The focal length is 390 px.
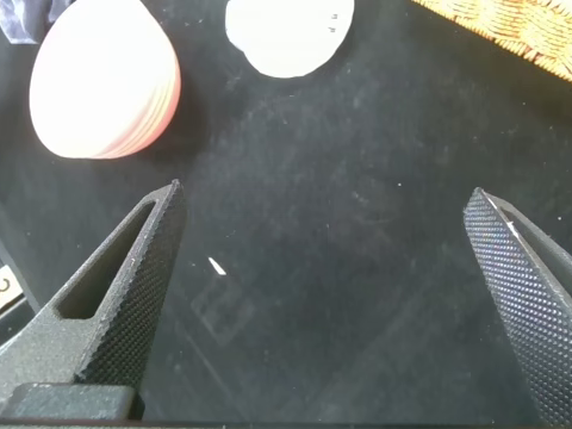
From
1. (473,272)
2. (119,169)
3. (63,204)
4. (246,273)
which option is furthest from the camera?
(63,204)

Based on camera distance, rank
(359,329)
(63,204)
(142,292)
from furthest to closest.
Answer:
1. (63,204)
2. (359,329)
3. (142,292)

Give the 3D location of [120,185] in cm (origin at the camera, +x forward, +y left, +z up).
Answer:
(39.8, 16.8, 3.0)

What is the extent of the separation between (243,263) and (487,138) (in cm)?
20.6

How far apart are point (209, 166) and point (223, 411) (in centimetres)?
20.9

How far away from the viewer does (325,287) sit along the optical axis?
0.29 meters

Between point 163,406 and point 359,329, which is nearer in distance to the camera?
point 359,329

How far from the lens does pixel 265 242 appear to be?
1.043ft

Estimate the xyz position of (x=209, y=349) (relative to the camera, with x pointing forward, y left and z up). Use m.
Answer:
(0.328, 0.065, -0.115)

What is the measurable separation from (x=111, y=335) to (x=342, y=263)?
0.732ft

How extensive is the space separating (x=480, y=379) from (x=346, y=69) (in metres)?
0.24

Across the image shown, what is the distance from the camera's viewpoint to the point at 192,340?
336mm

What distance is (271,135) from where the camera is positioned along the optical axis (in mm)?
330

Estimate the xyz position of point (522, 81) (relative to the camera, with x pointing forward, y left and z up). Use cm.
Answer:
(25.1, -15.7, 8.8)

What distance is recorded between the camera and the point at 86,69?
349 millimetres

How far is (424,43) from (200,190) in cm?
21.9

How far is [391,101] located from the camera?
11.35 inches

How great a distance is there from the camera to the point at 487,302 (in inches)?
9.54

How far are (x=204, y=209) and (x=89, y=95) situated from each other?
0.468 feet

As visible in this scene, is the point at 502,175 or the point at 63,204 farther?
the point at 63,204

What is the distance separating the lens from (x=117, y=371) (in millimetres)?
80

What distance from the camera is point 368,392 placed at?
266 mm

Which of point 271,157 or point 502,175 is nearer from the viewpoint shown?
point 502,175
